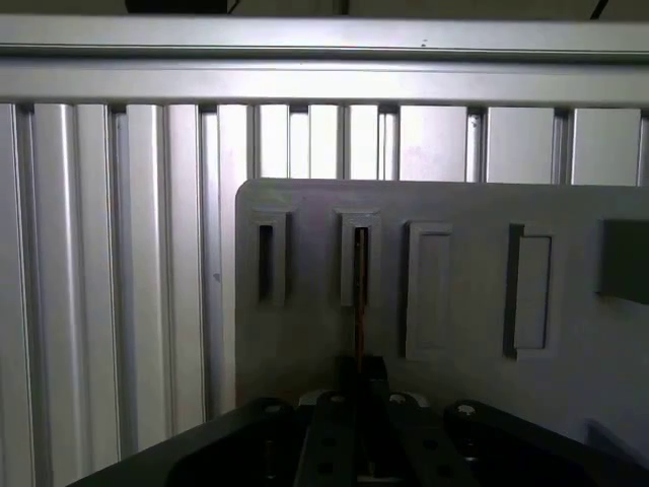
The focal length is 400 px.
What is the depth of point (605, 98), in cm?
17.7
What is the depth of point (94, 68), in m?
0.172
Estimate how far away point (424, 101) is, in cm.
17.5
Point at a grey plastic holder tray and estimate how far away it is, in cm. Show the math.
Location: (488, 311)
Opposite edges: (440, 406), (446, 183)
Size in pixels = sqrt((446 - 440)^2 + (406 - 183)^2) = 223 px
Physical size ≈ 9.8 cm
Depth = focal length * physical size / size in pixels = 400 * 9.8 / 223 = 17.6 cm
